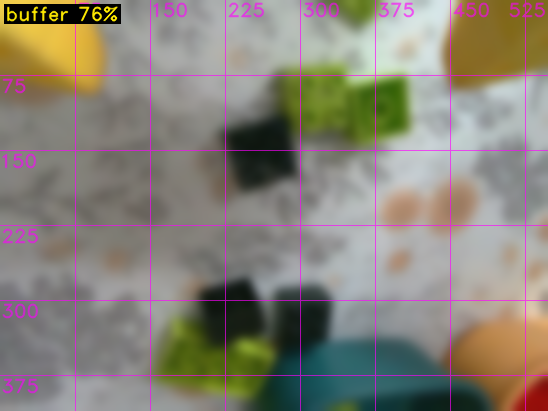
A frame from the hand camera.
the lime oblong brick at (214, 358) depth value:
213 mm.
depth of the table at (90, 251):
197 mm.
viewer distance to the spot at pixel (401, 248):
255 mm.
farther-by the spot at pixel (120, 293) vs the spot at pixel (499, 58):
135 mm.
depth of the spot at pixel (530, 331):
279 mm.
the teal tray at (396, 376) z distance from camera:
215 mm.
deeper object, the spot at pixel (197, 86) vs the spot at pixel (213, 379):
The spot at pixel (213, 379).
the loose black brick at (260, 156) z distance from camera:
187 mm.
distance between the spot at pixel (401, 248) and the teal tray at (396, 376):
83 mm.
